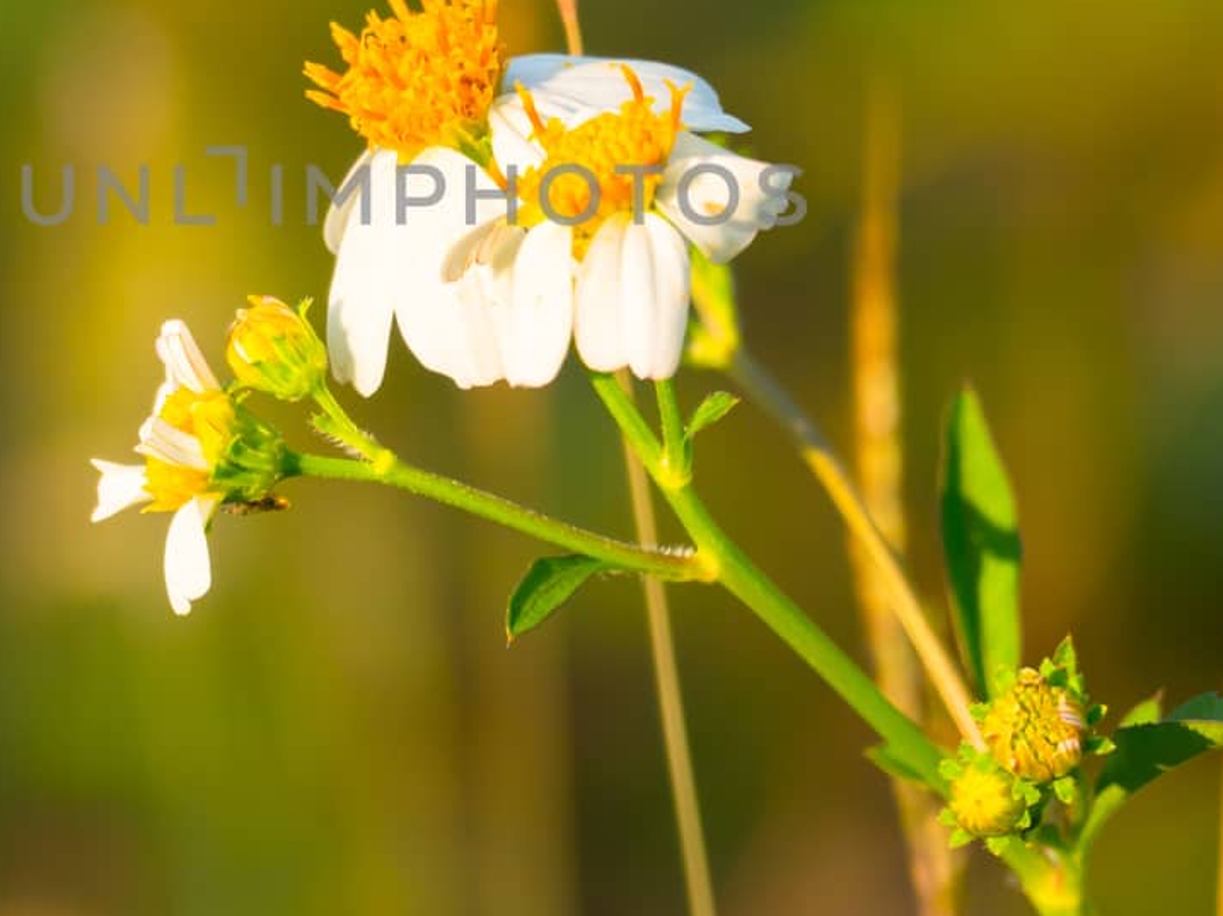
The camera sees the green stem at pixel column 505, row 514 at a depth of 15.6 cm.
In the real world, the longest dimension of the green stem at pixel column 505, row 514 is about 2.2 cm.
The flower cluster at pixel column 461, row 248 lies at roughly 15.9 cm from the camera.
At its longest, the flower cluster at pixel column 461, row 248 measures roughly 4.0 cm.
